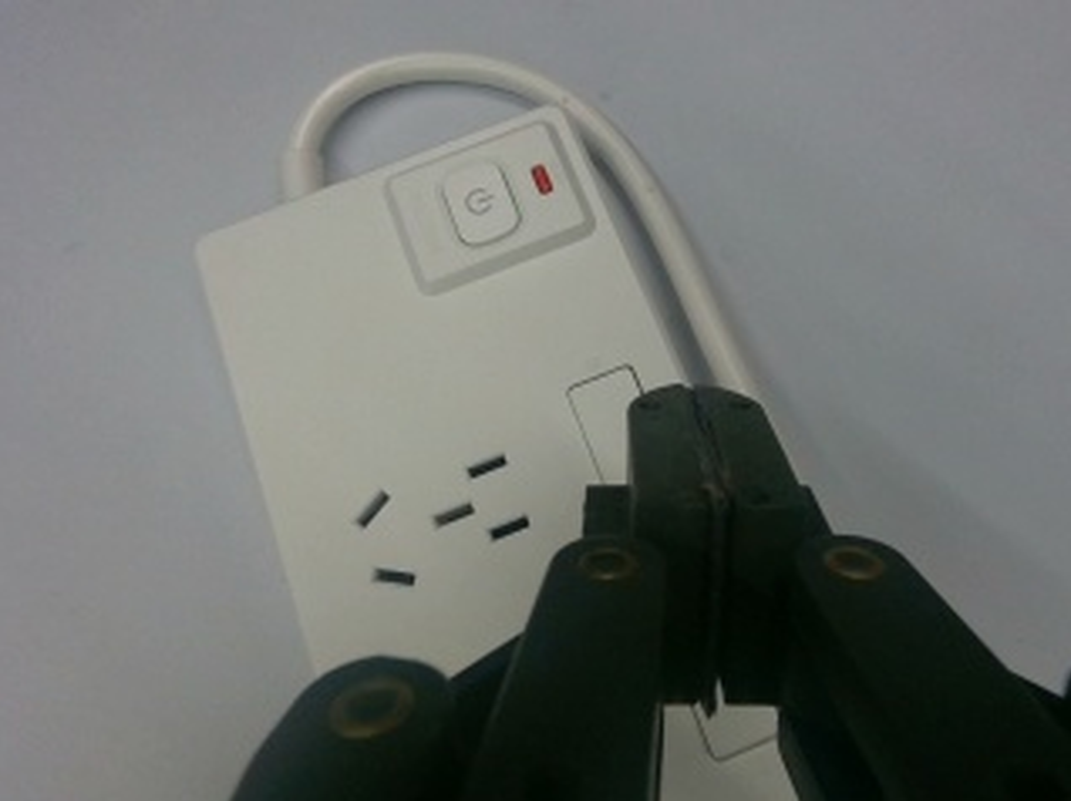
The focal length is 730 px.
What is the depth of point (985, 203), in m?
0.176
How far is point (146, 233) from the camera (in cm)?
18.5
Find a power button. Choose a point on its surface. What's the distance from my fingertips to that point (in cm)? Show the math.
Where the fingertips would meet: pixel (683, 445), depth ≈ 11.2 cm
Power button: pixel (486, 213), depth ≈ 14.9 cm
Ahead = object depth − fingertip depth = 14.9 − 11.2 = 3.7 cm
Right of the fingertips ≈ -3.7 cm
Down from the fingertips ≈ -4.5 cm
Straight-line distance = √(ahead² + right² + down²) = √(3.7² + (-3.7)² + (-4.5)²) = 6.9 cm
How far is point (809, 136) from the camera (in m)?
0.184
